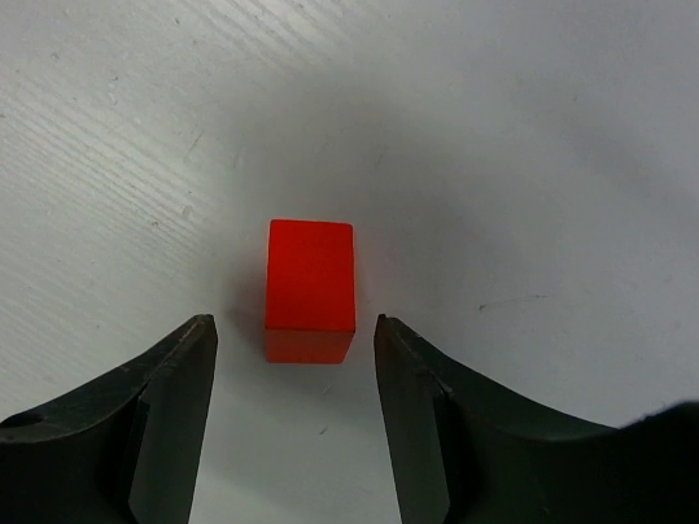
What lateral correction lines the TCP up with the loose red block (metres)? Right by 0.005 metres.
I'd like the distance from the camera to the loose red block. Measure in metres. 0.139 metres.
